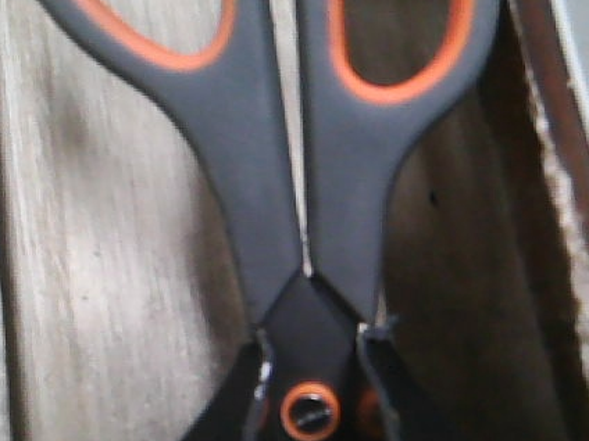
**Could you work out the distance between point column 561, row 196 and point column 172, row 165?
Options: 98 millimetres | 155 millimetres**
98 millimetres

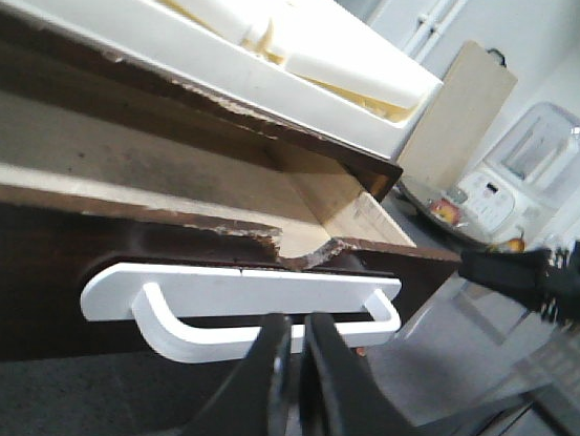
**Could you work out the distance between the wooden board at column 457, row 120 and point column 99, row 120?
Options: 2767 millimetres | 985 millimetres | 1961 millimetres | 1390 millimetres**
985 millimetres

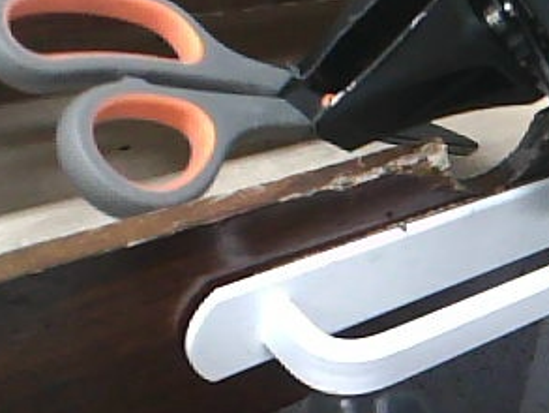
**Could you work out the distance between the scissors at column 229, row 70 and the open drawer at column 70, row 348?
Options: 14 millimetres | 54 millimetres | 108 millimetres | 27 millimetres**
108 millimetres

